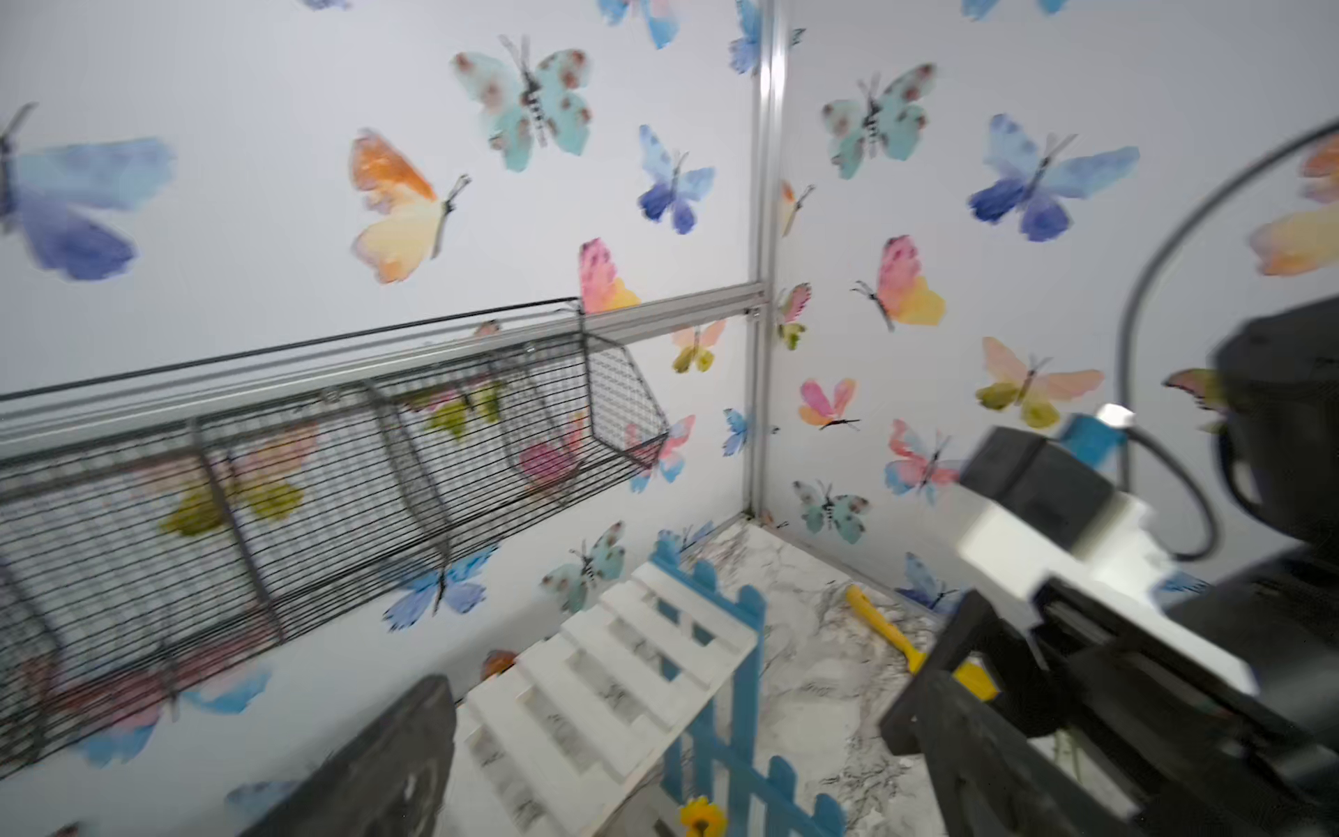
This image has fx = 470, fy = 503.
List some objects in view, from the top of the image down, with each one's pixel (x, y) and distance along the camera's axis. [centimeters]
white slatted wooden rack: [706, 643], 30.7 cm
blue picket fence: [776, 790], 33.9 cm

